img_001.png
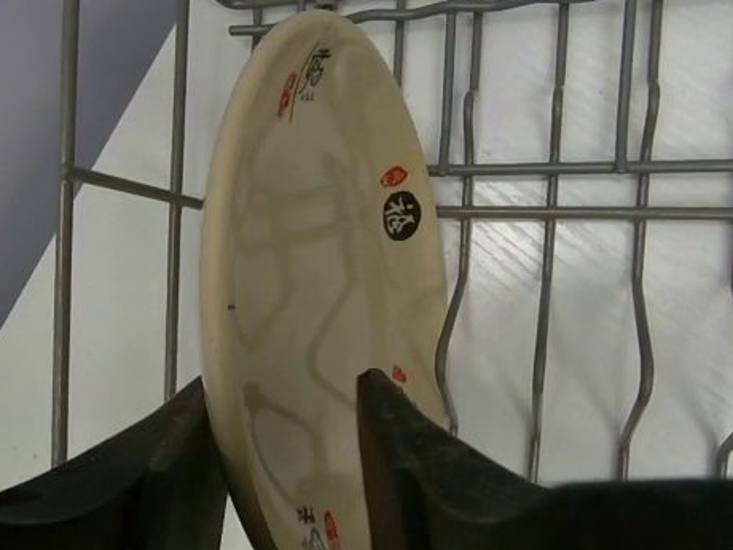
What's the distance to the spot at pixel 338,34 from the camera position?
157 millimeters
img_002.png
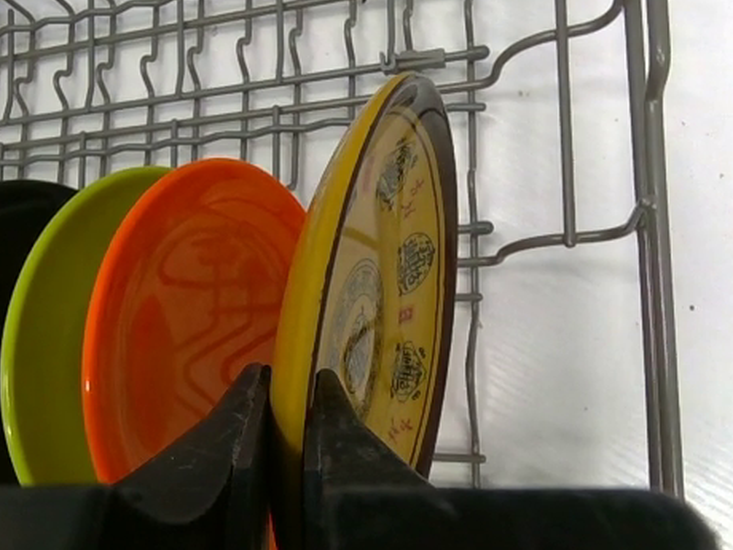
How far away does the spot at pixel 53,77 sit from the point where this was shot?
356 millimeters
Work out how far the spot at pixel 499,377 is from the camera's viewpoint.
275 millimeters
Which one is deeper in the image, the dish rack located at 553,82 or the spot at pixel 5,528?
The dish rack located at 553,82
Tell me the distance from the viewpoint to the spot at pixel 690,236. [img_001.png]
212 millimeters
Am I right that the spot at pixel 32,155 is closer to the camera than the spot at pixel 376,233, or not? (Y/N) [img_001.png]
N
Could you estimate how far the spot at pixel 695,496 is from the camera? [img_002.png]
249 millimeters
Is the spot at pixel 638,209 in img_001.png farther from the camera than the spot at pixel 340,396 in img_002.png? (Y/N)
Y
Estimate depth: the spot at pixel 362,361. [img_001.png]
178 millimeters
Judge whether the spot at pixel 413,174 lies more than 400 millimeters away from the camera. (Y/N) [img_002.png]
N
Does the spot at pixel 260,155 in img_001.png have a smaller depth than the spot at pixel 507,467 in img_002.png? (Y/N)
Y
